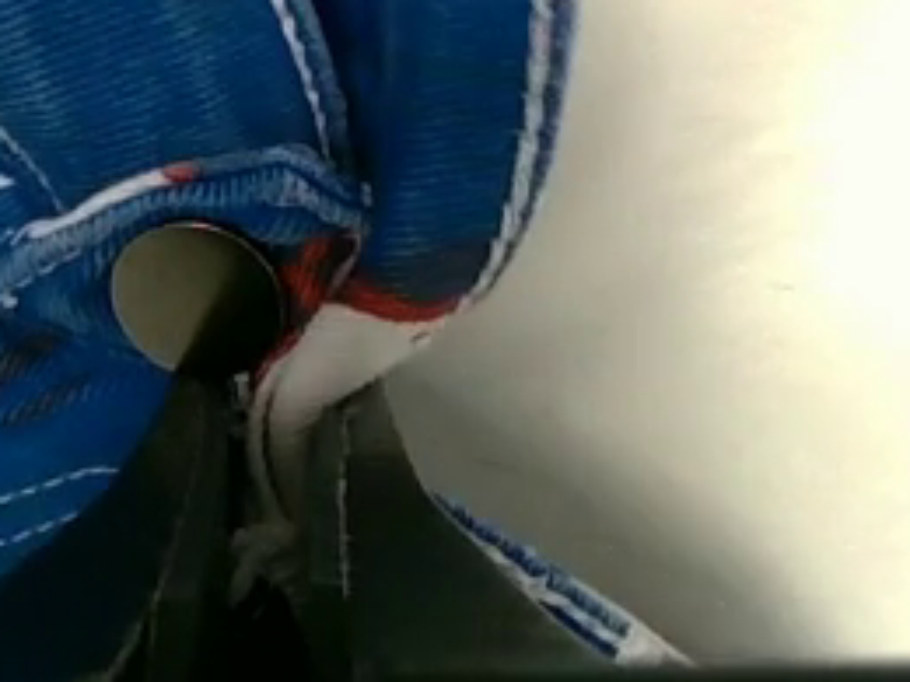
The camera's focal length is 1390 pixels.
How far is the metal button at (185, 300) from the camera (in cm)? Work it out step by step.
Physical span ≈ 1.8 cm
Opposite edges: (113, 300), (281, 300)
Span in the image = 281 - 113 = 168 px
Distance from the camera = focal length × physical span / span in the image = 1390 × 1.8 / 168 = 14.9 cm
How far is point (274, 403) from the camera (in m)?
0.133
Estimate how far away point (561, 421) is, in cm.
17.3
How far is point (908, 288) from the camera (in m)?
0.164
